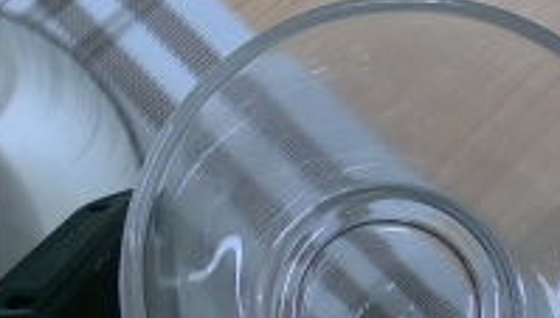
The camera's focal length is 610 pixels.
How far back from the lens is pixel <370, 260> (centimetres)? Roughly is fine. 16 centimetres
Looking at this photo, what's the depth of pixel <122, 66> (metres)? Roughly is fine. 0.23 metres
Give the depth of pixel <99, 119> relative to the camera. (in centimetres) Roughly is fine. 21 centimetres
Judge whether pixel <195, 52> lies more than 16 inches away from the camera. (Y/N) N
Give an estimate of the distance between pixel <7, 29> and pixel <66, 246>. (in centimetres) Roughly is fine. 16 centimetres
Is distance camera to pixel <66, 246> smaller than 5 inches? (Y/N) Y
